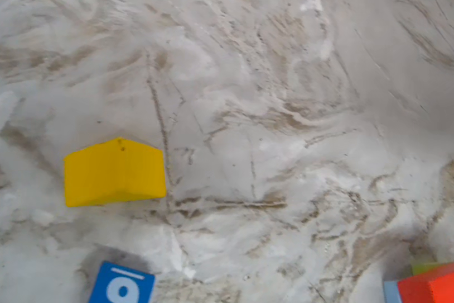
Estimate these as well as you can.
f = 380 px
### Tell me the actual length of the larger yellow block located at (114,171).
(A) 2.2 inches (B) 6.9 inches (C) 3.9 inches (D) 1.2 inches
A

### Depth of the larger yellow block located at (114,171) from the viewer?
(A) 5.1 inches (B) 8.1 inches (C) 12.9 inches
B

